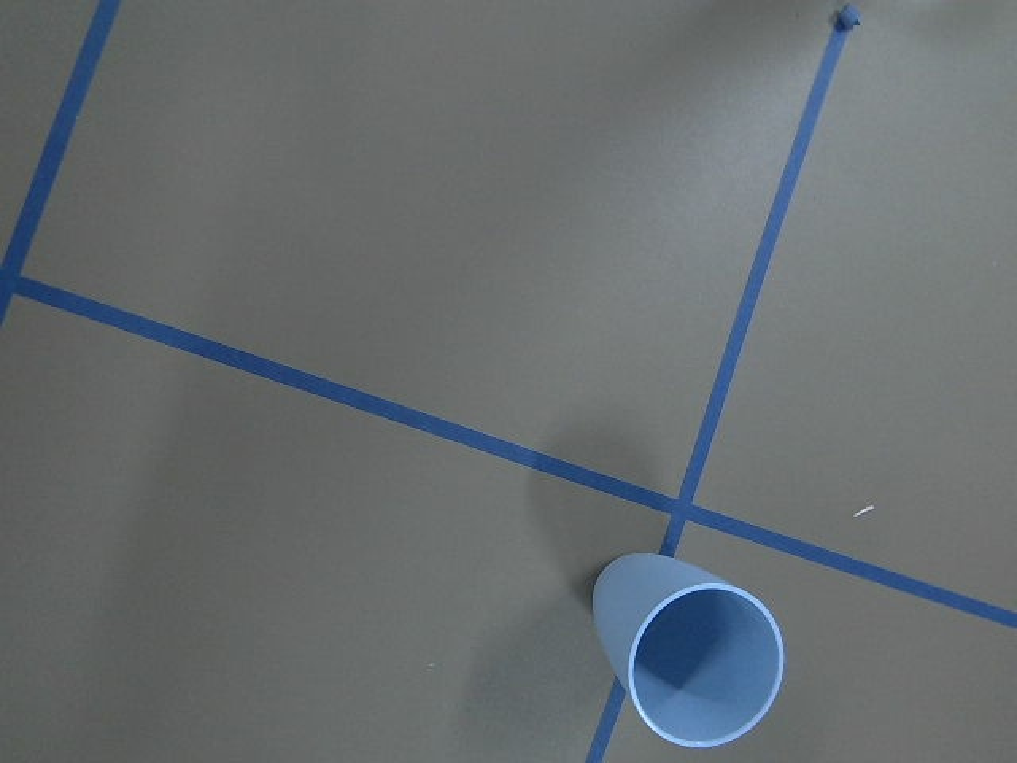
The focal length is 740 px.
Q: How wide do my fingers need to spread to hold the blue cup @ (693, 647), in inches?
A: 3.0 inches
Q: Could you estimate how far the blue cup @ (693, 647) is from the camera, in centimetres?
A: 41.7 centimetres
